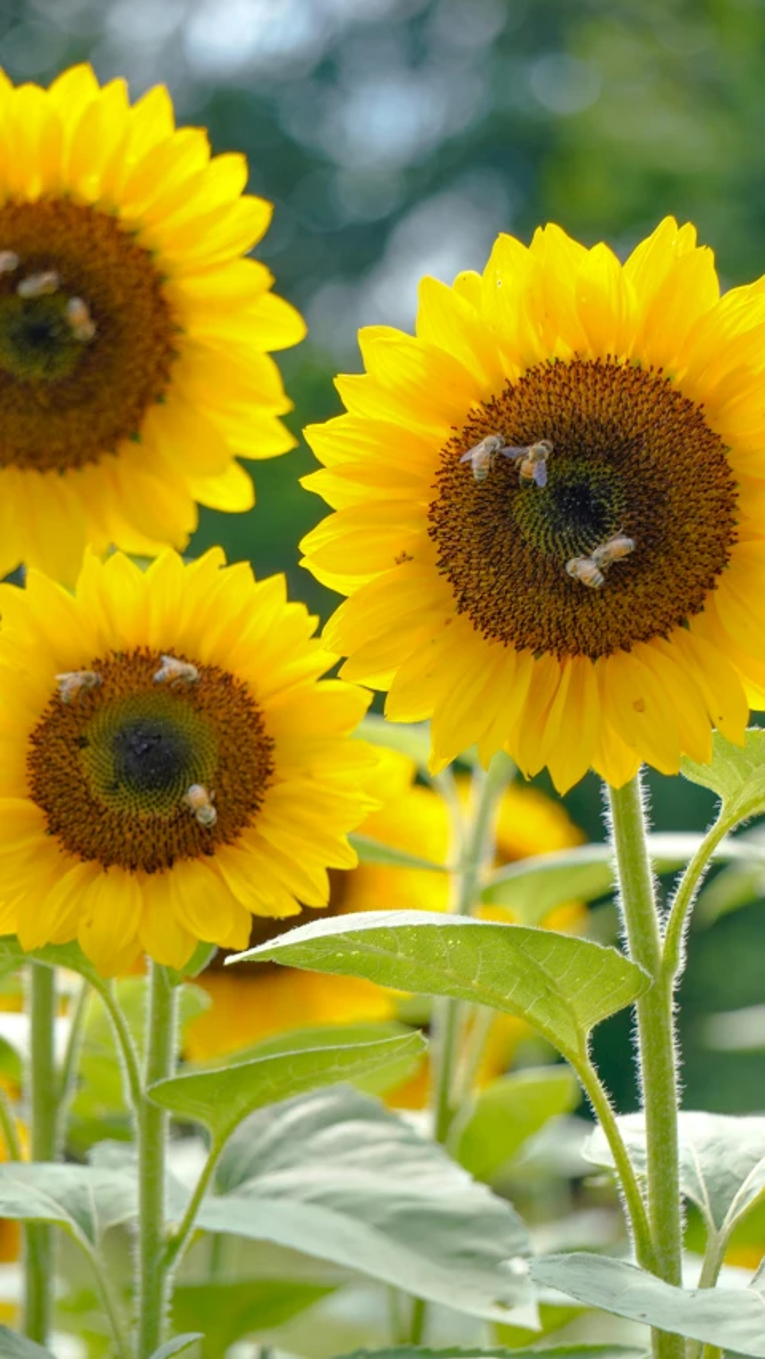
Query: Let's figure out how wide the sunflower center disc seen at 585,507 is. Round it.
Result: Maybe 9 centimeters.
